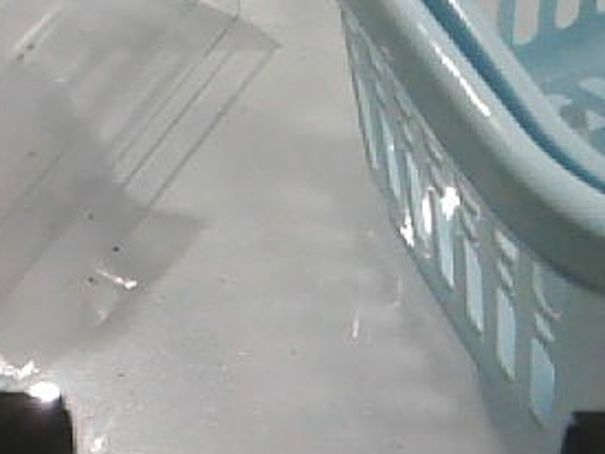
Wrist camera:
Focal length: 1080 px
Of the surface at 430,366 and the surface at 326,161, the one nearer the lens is the surface at 430,366.
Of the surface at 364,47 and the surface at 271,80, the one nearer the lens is the surface at 364,47.
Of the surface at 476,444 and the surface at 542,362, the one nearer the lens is the surface at 542,362.
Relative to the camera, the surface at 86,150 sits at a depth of 45 cm.
